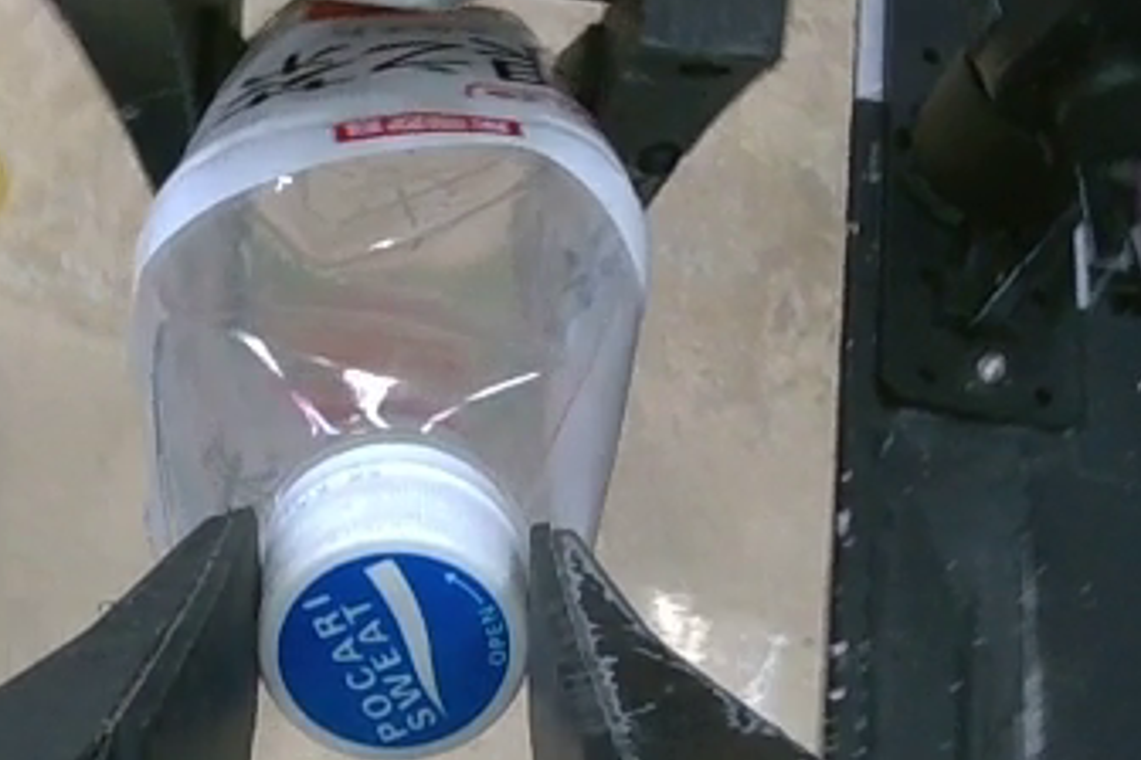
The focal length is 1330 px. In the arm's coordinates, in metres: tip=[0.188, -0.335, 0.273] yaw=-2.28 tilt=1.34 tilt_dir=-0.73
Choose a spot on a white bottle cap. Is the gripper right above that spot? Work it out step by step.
White bottle cap: at (392, 541)
Spot straight below the gripper: (389, 547)
Gap right in the picture ≈ 0.000 m
Gap up in the picture ≈ -0.004 m
Picture right, in the arm's axes = (cos(yaw), sin(yaw)) = (cos(-2.28), sin(-2.28)) = (-0.651, -0.759)
Picture up, in the arm's axes = (-sin(yaw), cos(yaw)) = (0.759, -0.651)
Move = gap right × picture right + gap up × picture up = 0.000 × (-0.651, -0.759) + (-0.004) × (0.759, -0.651) = (-0.003, 0.003) m
New position = tip + move = (0.188, -0.335) + (-0.003, 0.003) = (0.185, -0.332) m
Length of the move = √((-0.003)² + 0.003²) = 0.004 m
Lined up (within 0.02 m)? 0.004 < 0.02, so yes
